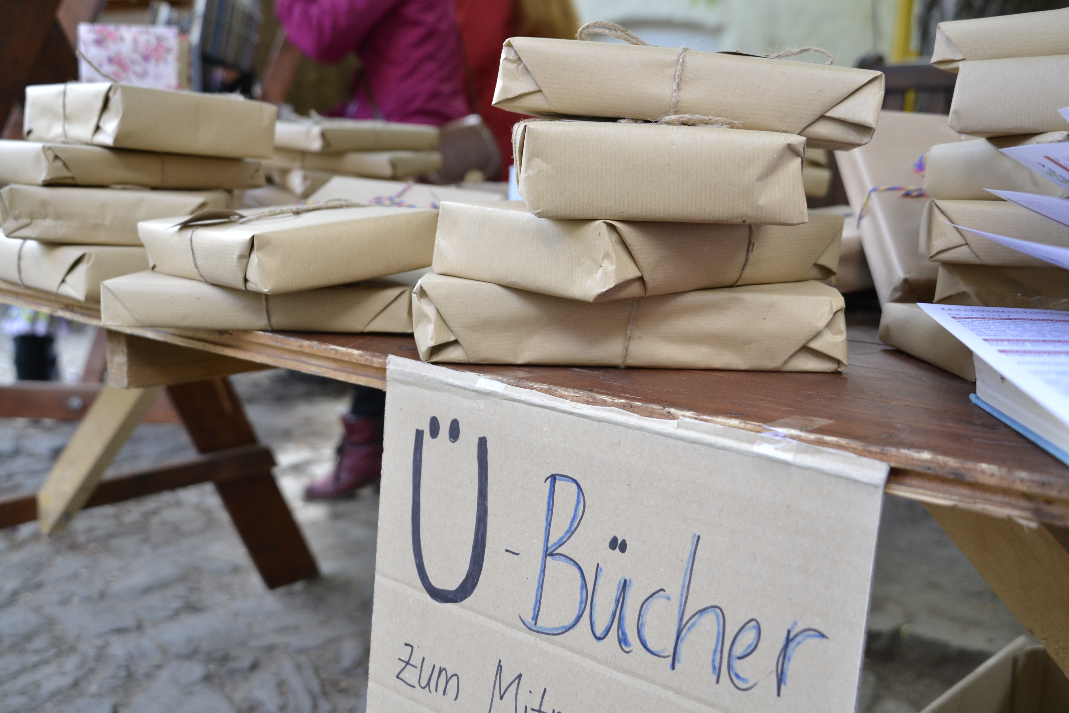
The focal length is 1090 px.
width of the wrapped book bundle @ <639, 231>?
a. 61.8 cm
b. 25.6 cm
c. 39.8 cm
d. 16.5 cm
d
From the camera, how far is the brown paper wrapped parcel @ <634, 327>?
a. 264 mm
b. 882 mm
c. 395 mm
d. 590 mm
d
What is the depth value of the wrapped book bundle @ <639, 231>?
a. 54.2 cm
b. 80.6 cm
a
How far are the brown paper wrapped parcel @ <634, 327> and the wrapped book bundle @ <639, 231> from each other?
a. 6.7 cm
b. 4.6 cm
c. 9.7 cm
a
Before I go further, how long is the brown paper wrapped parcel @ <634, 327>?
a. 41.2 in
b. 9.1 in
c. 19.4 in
b
